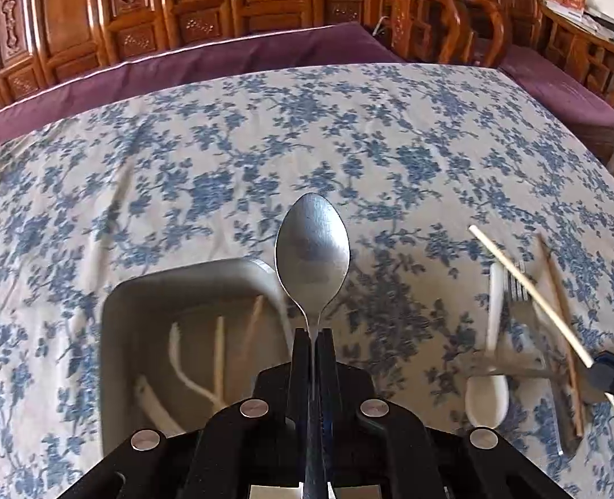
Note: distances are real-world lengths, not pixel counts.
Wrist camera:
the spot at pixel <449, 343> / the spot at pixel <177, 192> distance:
11.6 inches
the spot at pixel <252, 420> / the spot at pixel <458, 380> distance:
8.0 inches
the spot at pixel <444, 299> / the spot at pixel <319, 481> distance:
9.1 inches
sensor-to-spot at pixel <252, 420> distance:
2.9 inches
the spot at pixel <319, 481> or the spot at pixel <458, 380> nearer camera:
The spot at pixel <319, 481>
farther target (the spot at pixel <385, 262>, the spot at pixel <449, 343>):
The spot at pixel <385, 262>
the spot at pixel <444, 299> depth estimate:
10.6 inches
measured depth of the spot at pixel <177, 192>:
13.6 inches
